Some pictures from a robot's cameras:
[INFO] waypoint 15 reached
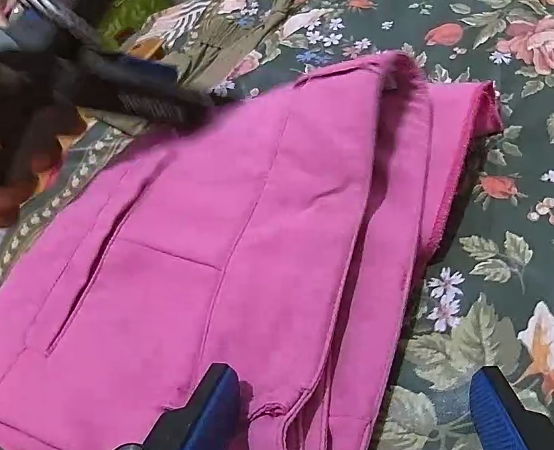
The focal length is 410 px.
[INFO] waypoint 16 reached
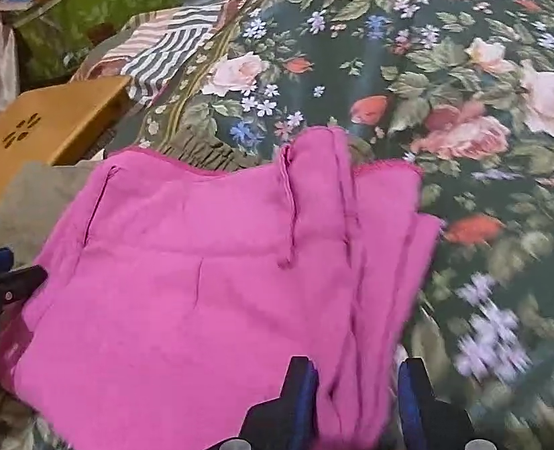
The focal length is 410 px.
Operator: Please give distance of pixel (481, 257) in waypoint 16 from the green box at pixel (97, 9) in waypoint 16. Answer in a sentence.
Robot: The actual distance between pixel (481, 257) in waypoint 16 and the green box at pixel (97, 9) in waypoint 16 is close to 1327 mm.
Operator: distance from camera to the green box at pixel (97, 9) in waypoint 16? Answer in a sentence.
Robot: The picture puts the green box at pixel (97, 9) in waypoint 16 at a depth of 1072 mm.
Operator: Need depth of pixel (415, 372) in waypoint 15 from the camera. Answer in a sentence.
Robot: Pixel (415, 372) in waypoint 15 lies at roughly 121 mm from the camera.
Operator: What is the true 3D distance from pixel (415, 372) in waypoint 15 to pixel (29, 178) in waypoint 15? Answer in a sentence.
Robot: The Euclidean distance from pixel (415, 372) in waypoint 15 to pixel (29, 178) in waypoint 15 measures 216 mm.
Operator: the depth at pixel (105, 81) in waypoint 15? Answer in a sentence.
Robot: The range from the camera to pixel (105, 81) in waypoint 15 is 176 mm.
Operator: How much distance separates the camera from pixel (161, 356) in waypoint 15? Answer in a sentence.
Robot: Pixel (161, 356) in waypoint 15 appears at a camera distance of 133 mm.
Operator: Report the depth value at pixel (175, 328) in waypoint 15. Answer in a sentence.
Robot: In camera coordinates, pixel (175, 328) in waypoint 15 has a depth of 139 mm.
